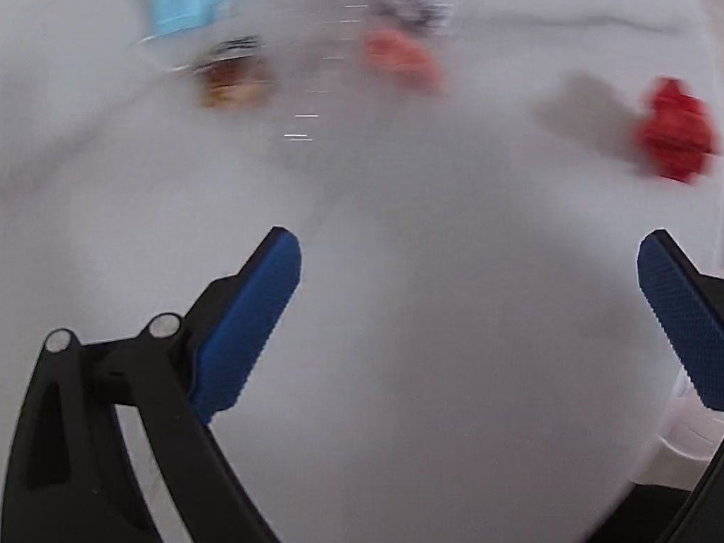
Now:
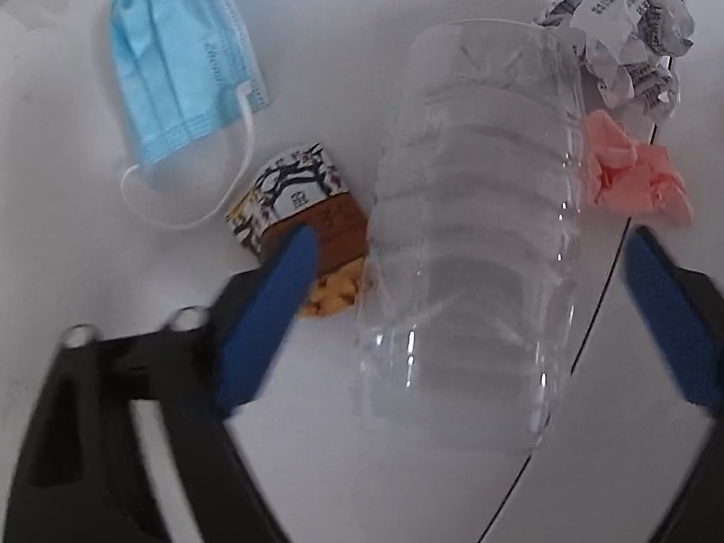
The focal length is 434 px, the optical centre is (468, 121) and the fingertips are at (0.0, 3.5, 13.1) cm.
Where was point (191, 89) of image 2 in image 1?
[191, 1]
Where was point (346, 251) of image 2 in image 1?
[247, 77]
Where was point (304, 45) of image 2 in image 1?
out of view
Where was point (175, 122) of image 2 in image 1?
[178, 17]
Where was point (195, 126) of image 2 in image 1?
[187, 21]
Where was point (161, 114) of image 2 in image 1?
[172, 11]
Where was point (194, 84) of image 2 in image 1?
out of view
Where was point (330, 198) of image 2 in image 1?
[253, 55]
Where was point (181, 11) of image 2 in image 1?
out of view
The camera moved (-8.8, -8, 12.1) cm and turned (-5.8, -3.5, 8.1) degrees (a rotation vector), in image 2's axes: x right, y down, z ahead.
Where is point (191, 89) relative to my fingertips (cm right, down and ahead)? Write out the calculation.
Same point in image 1: (191, 1)
Lens distortion: too large to triangulate
Depth by eye ≈ 16.2 cm
Right of the camera ≈ -12.2 cm
Down from the camera ≈ -1.4 cm
From the fingertips = (right, down, depth) - fingertips = (-12.2, -1.4, 16.2) - (0.0, 3.5, 13.1) = (-12.2, -4.9, 3.1) cm
Between the fingers? no
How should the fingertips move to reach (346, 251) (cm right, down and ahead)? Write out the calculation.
Same point in image 1: (247, 77)
Lens distortion: large, but it mostly cancels out here
With the camera's turn undone = (247, 77) rotated by (5.8, 3.5, -8.1) degrees = (270, 64)
Parallax in y = 64 - 251 = -187 px
Pixels from centre = 64 - 121 = -57 px
Depth = (focal length * move down - pixels from centre * move ahead) / parallax = (434 * (-8) - (-57) * 12.1) / (-187) = (-3472 - (-689.7)) / (-187) = -2782.3 / (-187) = 14.9 cm
Right of the camera ≈ -4.5 cm
Down from the camera ≈ 4.7 cm
From the fingertips = (right, down, depth) - fingertips = (-4.5, 4.7, 14.9) - (0.0, 3.5, 13.1) = (-4.5, 1.2, 1.8) cm
Between the fingers? maybe
